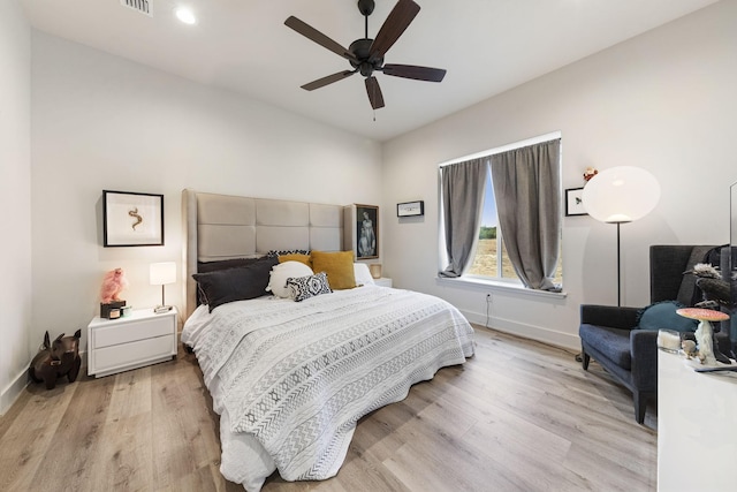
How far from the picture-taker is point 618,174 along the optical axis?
2197 millimetres

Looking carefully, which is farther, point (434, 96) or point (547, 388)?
point (434, 96)

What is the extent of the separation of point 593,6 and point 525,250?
2.18 meters

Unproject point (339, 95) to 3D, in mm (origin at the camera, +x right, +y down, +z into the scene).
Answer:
(-353, -1813, 3252)

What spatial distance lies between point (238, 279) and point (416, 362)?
1803 millimetres

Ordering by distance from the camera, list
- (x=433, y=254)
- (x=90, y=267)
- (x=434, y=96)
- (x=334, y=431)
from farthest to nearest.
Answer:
(x=433, y=254), (x=434, y=96), (x=90, y=267), (x=334, y=431)

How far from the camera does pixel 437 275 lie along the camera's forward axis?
4.07 m

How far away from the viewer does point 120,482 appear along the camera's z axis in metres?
1.34

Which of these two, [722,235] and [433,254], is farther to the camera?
[433,254]

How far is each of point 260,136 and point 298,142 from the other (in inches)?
20.8

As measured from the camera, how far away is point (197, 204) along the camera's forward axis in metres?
2.89

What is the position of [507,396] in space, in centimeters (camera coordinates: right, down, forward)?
(105, 114, 205)

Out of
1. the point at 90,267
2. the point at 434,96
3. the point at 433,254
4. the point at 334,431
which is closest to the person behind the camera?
the point at 334,431

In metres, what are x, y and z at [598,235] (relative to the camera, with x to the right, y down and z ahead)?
(2.28, -0.10, 2.68)

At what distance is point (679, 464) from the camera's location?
72 centimetres

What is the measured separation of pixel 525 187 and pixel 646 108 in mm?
1114

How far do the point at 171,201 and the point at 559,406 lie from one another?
12.9ft

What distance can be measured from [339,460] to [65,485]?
4.33 feet

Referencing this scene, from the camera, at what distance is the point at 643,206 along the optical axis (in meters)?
2.14

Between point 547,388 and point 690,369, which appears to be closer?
point 690,369

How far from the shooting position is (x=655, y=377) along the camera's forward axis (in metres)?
1.67

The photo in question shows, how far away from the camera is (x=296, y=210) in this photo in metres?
3.63

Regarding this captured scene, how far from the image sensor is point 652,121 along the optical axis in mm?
2369
